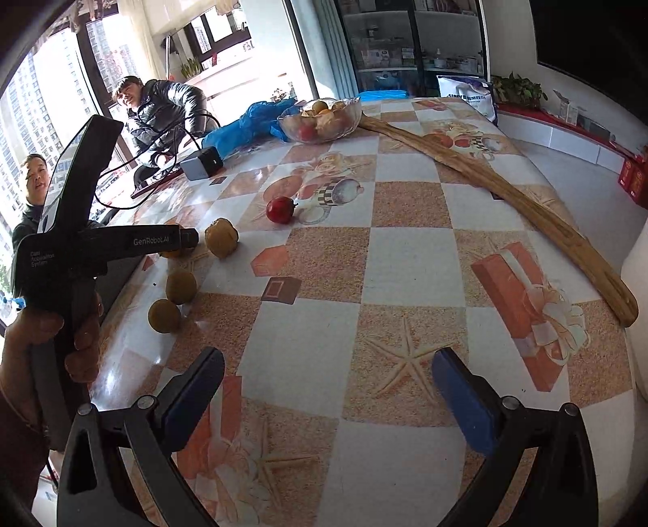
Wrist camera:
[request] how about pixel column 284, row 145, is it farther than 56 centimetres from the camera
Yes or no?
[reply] No.
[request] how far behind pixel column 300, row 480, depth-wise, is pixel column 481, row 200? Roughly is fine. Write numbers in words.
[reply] Nine centimetres.
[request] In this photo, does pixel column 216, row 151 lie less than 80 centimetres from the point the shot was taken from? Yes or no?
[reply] Yes.
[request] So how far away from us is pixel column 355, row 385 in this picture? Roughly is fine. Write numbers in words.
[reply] Eleven centimetres.
